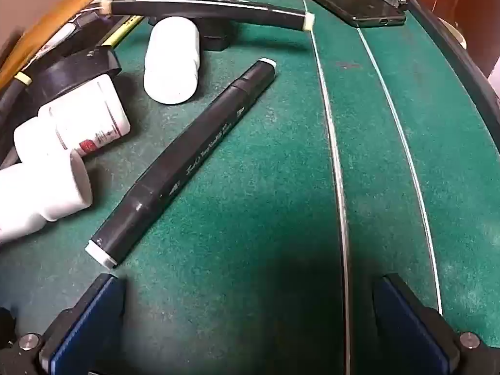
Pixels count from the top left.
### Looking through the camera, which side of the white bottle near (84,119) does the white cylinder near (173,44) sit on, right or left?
right

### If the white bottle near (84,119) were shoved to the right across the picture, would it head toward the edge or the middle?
the middle

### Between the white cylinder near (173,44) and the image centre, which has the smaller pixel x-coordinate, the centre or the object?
the object

